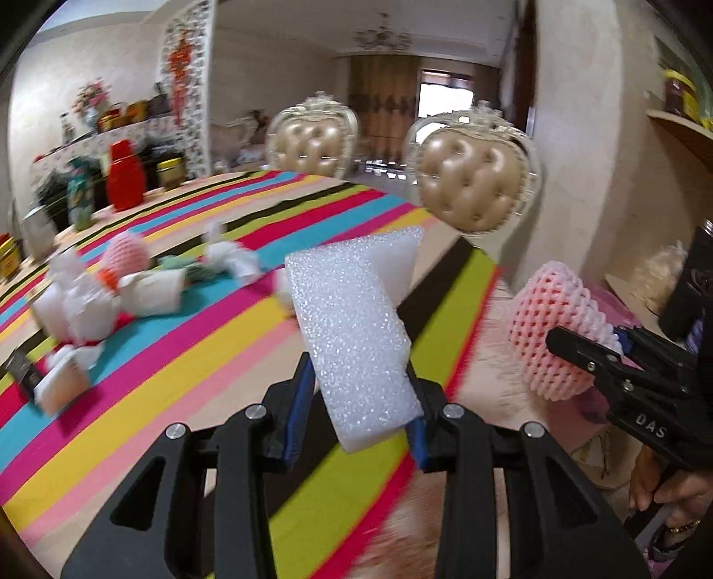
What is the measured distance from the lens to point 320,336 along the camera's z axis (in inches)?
3.61

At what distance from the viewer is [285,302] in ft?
0.84

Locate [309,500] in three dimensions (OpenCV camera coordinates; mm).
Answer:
(-29, 131, 137)

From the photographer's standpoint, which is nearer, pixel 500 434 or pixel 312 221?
pixel 500 434

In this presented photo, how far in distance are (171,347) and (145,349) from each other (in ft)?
0.11

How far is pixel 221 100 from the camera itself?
2.56m

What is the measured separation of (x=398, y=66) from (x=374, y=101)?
3.052ft

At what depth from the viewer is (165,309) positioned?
0.860 ft

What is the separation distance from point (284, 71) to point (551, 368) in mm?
4877

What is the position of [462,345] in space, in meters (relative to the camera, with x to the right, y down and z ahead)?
(0.108, 0.053, 0.260)

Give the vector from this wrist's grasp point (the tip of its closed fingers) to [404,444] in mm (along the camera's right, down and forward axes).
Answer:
(36, 74, 44)

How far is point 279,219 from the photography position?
20.23 inches

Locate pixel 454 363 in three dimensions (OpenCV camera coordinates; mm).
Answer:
(93, 65, 241)

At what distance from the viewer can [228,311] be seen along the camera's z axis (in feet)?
0.93

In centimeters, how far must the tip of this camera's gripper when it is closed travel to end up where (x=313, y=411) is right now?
9.0

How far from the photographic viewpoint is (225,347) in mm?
240

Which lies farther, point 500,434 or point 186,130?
point 186,130

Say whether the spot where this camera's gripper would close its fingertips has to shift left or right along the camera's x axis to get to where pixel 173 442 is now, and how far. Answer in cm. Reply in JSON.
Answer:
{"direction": "left", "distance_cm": 5.1}

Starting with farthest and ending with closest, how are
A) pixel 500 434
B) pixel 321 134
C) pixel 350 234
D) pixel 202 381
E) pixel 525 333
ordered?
pixel 321 134 → pixel 350 234 → pixel 202 381 → pixel 525 333 → pixel 500 434

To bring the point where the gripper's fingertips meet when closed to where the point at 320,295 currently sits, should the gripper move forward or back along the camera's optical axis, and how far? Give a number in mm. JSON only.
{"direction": "back", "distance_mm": 29}

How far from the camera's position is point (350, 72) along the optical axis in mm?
4316

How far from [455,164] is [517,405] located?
934mm

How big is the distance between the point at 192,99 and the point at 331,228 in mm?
2477

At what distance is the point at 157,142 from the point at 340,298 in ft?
9.65

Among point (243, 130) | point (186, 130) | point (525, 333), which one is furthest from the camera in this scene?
point (243, 130)

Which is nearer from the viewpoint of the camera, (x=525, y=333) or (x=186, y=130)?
(x=525, y=333)

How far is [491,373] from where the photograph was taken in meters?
0.23
